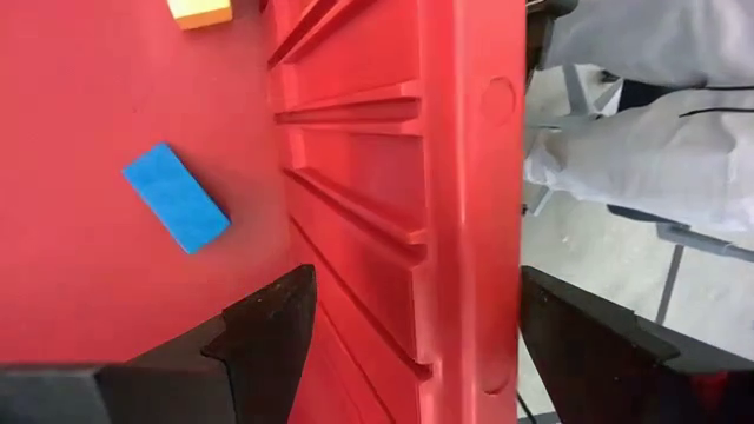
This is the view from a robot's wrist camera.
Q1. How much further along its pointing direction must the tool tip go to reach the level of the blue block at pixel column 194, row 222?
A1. 4.0 inches

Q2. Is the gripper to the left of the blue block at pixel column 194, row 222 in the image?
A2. No

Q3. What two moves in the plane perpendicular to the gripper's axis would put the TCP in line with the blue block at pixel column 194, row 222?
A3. 4.5 inches left and 0.8 inches down

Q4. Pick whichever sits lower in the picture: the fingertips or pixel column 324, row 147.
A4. The fingertips

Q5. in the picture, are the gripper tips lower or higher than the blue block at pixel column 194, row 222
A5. Lower

